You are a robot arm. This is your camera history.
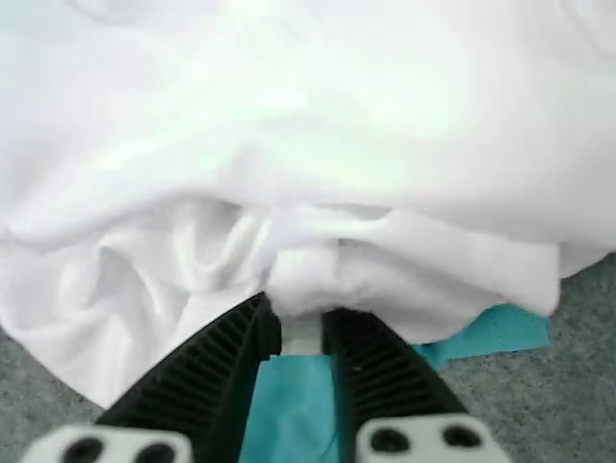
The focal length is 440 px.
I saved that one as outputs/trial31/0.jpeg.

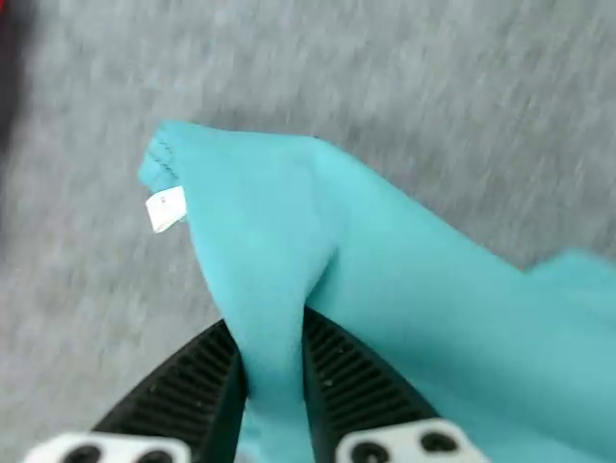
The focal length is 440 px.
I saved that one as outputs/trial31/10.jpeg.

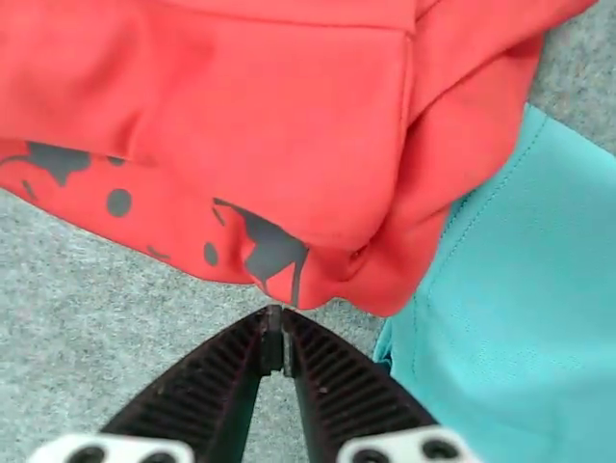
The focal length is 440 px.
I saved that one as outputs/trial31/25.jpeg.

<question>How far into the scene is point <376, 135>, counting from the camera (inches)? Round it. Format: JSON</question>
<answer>{"estimate_in": 5}</answer>
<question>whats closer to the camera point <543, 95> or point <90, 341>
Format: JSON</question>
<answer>{"estimate": "point <543, 95>"}</answer>
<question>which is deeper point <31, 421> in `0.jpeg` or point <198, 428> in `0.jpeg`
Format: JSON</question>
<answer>{"estimate": "point <31, 421> in `0.jpeg`"}</answer>
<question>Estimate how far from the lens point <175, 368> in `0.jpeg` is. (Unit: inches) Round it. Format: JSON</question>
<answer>{"estimate_in": 4}</answer>
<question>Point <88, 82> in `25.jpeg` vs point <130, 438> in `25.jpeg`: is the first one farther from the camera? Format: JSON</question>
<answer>{"estimate": true}</answer>
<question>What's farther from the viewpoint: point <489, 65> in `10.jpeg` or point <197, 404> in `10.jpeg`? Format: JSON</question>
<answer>{"estimate": "point <489, 65> in `10.jpeg`"}</answer>
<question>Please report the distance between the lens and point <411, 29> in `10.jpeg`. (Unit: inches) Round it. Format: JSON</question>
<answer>{"estimate_in": 6}</answer>
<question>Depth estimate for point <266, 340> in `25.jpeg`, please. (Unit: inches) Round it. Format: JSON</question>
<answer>{"estimate_in": 5}</answer>
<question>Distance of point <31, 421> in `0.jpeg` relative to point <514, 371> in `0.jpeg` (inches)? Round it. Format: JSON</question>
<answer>{"estimate_in": 9}</answer>
